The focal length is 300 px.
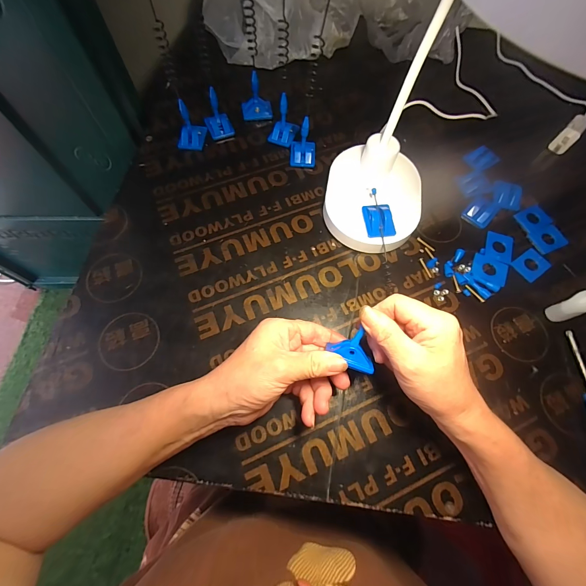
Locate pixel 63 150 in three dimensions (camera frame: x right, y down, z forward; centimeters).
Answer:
(-48.6, -30.3, 63.2)

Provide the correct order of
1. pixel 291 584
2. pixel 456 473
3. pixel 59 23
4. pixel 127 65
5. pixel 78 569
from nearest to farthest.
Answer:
1. pixel 291 584
2. pixel 456 473
3. pixel 59 23
4. pixel 127 65
5. pixel 78 569

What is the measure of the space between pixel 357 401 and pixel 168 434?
0.178 metres

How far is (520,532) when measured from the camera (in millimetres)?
233

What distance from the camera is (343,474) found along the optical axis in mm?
281

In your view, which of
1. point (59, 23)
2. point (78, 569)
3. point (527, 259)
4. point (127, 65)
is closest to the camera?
point (527, 259)

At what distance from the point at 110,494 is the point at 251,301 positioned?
209 mm

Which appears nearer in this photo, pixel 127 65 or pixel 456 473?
pixel 456 473

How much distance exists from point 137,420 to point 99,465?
4.0cm

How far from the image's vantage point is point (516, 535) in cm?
23.7

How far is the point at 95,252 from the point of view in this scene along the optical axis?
0.359 meters

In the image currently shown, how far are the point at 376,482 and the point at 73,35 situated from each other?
0.689 m

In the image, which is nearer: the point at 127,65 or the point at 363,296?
the point at 363,296

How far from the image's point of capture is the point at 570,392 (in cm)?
31.2

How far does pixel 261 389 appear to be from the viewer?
0.234 meters

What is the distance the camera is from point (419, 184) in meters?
0.386

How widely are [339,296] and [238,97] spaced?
369mm

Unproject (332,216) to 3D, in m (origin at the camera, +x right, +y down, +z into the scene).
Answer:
(0.049, -0.093, 0.364)

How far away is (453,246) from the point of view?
38.2cm

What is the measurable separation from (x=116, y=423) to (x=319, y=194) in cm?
34.3

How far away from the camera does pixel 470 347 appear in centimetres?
33.0

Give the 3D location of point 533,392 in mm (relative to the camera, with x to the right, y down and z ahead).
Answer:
(252, 105, 312)
